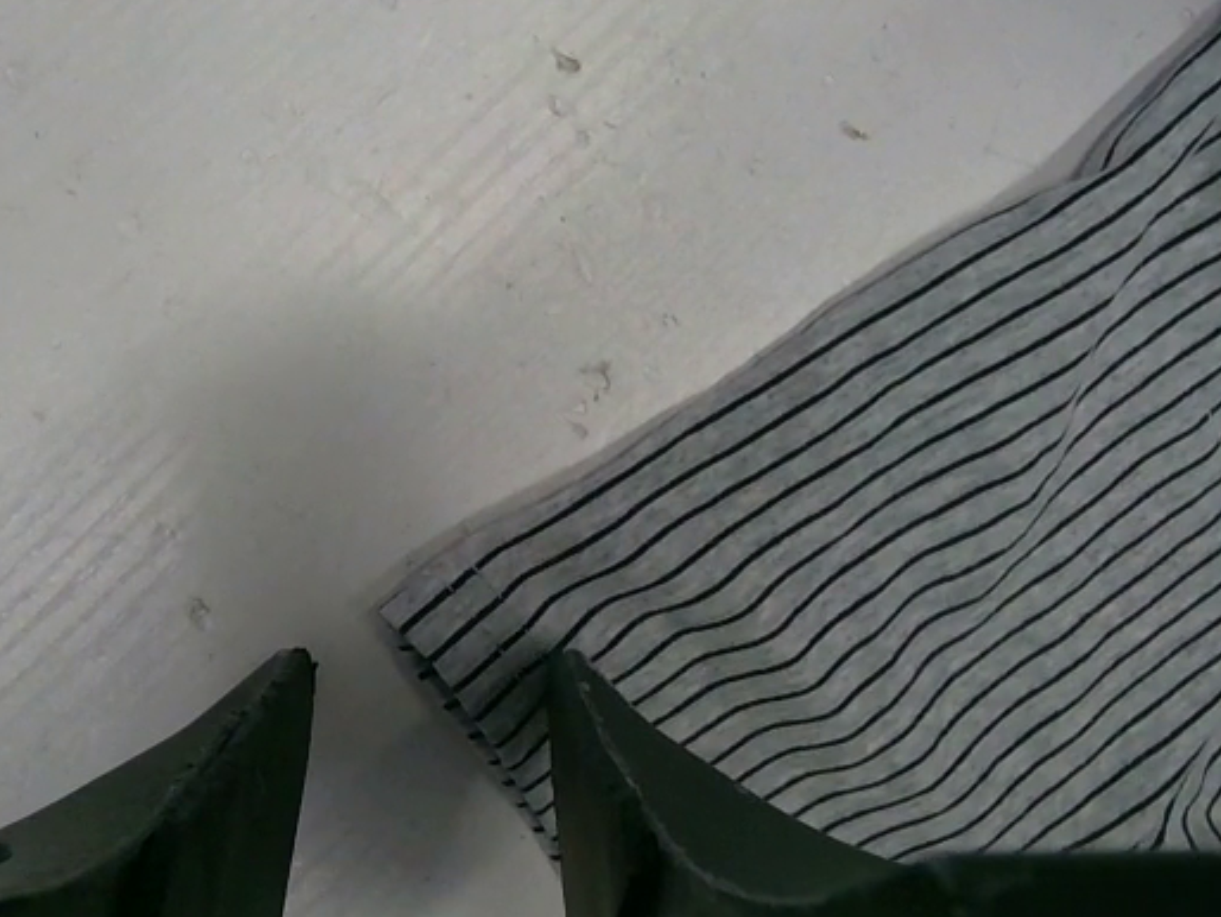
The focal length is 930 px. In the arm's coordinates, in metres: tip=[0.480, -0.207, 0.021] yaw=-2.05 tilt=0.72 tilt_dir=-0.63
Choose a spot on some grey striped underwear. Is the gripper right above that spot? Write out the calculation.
Grey striped underwear: pixel (903, 576)
Going straight down, the gripper lands at: (430, 653)
Error right in the image ≈ 0.085 m
Error up in the image ≈ 0.010 m
Image right, in the arm's axes = (cos(yaw), sin(yaw)) = (cos(-2.05), sin(-2.05)) = (-0.461, -0.887)
Image up, in the arm's axes = (-sin(yaw), cos(yaw)) = (0.887, -0.461)
Move = error right × image right + error up × image up = 0.085 × (-0.461, -0.887) + 0.010 × (0.887, -0.461) = (-0.030, -0.080) m
Goal = tip + move = (0.480, -0.207) + (-0.030, -0.080) = (0.450, -0.287) m
Distance to move = √((-0.030)² + (-0.080)²) = 0.085 m
Lined up (within 0.02 m)? 0.085 ≥ 0.02, so no
